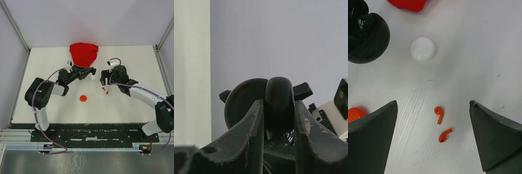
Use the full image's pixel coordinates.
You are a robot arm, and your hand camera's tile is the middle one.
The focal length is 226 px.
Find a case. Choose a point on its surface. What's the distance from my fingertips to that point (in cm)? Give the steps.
Where the fingertips would meet: pixel (279, 104), depth ≈ 14.9 cm
Case: pixel (279, 96), depth ≈ 14.1 cm
Ahead = object depth - fingertip depth = 14.1 - 14.9 = -0.8 cm
Right of the fingertips ≈ 0.0 cm
Down from the fingertips ≈ -0.6 cm
Total distance = √(ahead² + right² + down²) = √((-0.8)² + 0.0² + (-0.6)²) = 1.0 cm
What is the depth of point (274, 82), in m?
0.15
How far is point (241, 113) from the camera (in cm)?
15.8
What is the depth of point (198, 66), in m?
0.55
